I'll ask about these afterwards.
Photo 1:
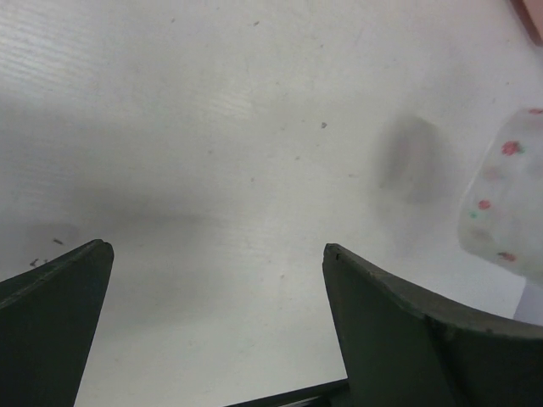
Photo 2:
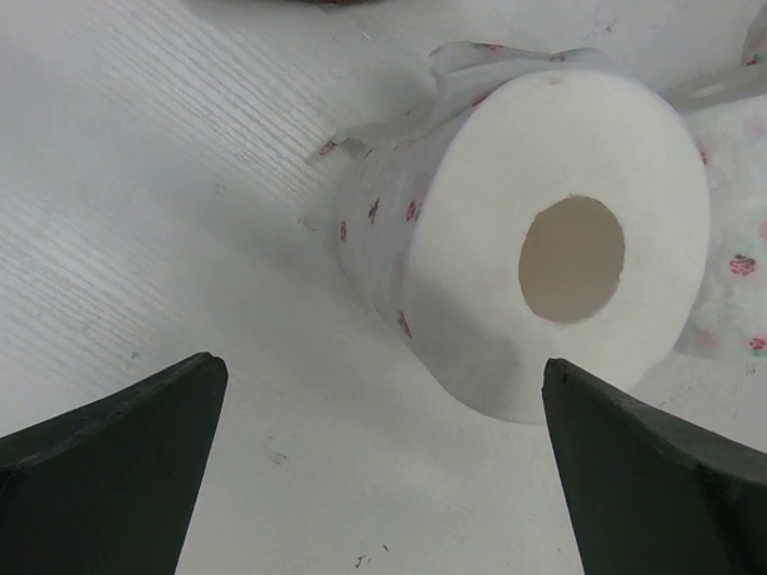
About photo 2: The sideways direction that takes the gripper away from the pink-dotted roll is left.
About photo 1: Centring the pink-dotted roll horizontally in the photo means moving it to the left.
